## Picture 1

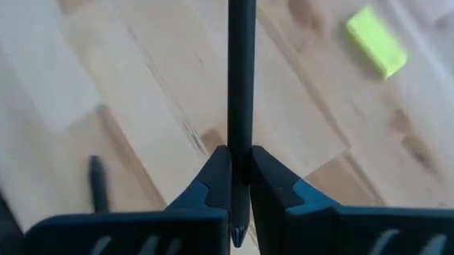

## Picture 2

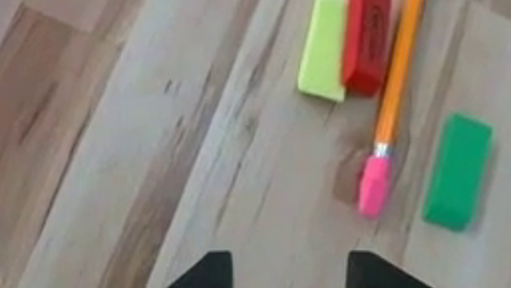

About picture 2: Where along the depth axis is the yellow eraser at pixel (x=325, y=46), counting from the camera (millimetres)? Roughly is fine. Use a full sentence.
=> The distance between the camera and the yellow eraser at pixel (x=325, y=46) comes out to 280 mm.
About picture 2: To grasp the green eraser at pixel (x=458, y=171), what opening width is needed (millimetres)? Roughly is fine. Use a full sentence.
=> Side to side, the width of the green eraser at pixel (x=458, y=171) is about 23 mm.
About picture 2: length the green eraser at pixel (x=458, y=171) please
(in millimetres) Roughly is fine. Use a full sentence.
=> Physically, the green eraser at pixel (x=458, y=171) is about 51 mm in length.
